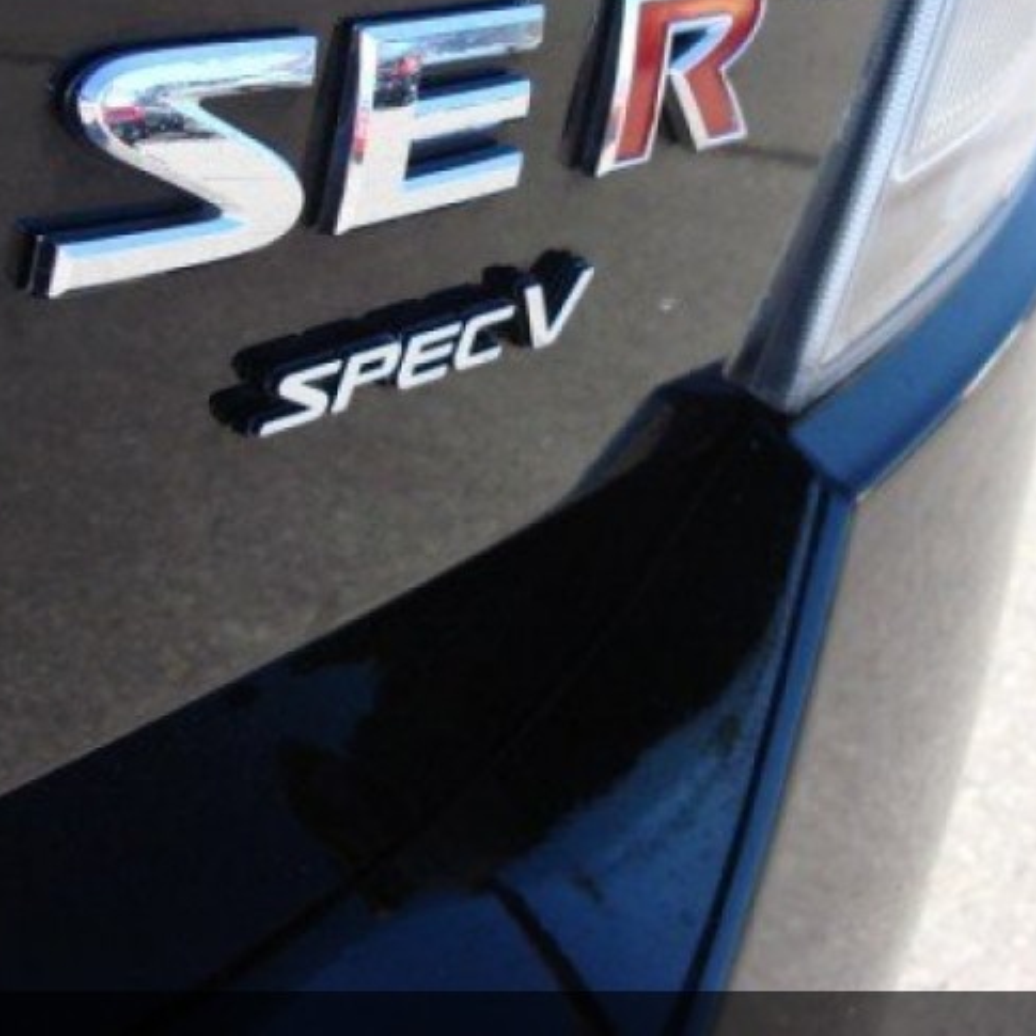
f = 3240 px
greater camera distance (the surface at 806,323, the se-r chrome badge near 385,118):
The surface at 806,323
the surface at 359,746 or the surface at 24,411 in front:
The surface at 24,411
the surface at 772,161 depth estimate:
75.1 cm
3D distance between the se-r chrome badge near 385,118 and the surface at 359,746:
17.2 cm
